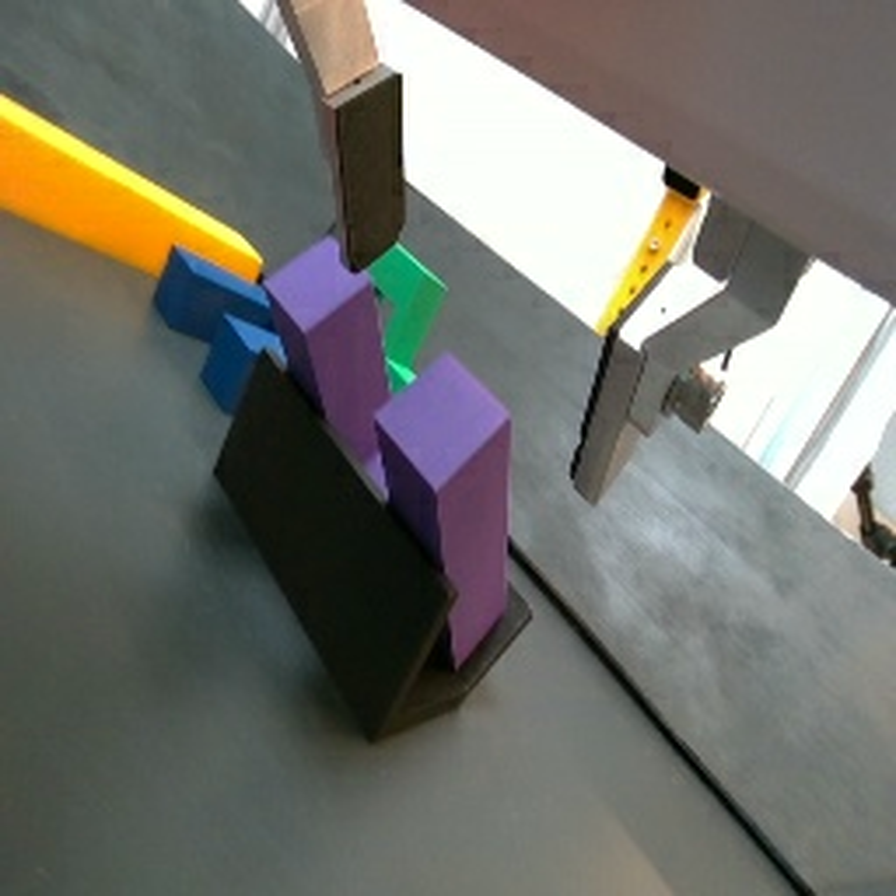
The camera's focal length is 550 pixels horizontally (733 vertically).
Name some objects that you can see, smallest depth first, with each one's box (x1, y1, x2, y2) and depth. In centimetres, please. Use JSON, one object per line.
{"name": "purple block", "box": [378, 354, 511, 668], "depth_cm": 16.1}
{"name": "black holder", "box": [217, 354, 532, 738], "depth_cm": 19.0}
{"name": "purple block", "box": [266, 238, 388, 462], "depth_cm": 19.3}
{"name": "blue block", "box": [200, 315, 284, 413], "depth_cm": 29.1}
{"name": "yellow block", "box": [0, 94, 262, 280], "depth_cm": 30.6}
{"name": "blue block", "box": [154, 248, 273, 343], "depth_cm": 32.5}
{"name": "green block", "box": [368, 245, 448, 392], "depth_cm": 39.2}
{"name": "yellow block", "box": [595, 189, 700, 336], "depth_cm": 54.5}

